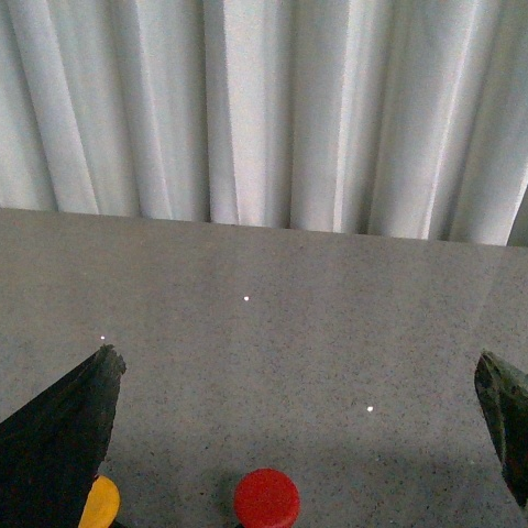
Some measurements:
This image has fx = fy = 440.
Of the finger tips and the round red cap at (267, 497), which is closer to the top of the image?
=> the finger tips
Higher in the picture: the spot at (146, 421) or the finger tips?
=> the finger tips
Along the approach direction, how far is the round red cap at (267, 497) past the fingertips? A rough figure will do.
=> approximately 3 inches
